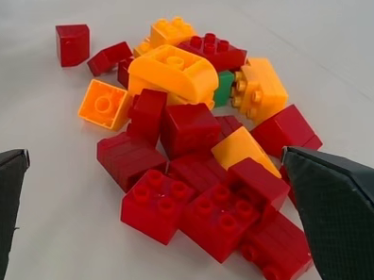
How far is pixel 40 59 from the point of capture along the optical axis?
343 mm

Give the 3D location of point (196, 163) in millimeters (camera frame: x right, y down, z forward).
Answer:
(6, 15, 241)

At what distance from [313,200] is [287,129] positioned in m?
0.183

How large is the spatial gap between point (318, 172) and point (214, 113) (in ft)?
0.756

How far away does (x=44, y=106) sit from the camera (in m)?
0.287

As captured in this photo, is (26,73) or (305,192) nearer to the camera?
(305,192)

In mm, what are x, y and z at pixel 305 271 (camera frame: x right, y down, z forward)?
(63, 70, 209)

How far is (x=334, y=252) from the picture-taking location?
83 mm

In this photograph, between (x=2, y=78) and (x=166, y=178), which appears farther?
(x=2, y=78)

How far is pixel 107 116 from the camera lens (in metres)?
0.270

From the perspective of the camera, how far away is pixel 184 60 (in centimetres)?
28.1

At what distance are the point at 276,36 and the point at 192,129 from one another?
27.6 centimetres

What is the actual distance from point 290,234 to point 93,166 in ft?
0.412

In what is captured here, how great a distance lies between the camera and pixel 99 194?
225 mm

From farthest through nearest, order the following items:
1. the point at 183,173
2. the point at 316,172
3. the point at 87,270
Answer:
1. the point at 183,173
2. the point at 87,270
3. the point at 316,172

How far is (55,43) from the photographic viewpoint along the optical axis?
37.3 cm

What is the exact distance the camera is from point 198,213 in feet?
0.666

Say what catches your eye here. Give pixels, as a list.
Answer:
- green block [223,88]
